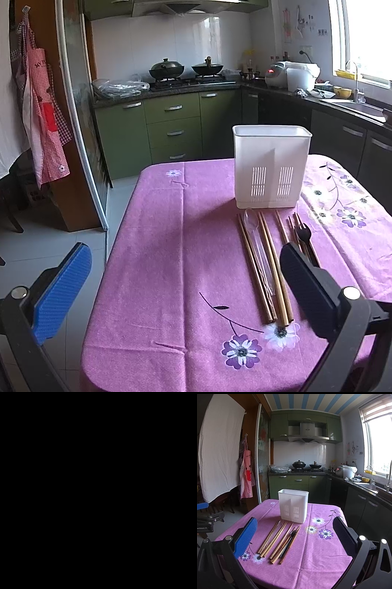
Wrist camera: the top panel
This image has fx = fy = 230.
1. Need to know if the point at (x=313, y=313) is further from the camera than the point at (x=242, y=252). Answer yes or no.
No
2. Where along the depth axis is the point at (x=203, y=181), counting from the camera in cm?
56.3
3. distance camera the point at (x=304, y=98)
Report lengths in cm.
114.7
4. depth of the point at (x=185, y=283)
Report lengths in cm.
31.9
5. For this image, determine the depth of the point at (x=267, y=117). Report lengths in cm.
157.5
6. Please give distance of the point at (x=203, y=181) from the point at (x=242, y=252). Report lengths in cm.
24.6
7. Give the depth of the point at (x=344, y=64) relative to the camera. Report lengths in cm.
131.4
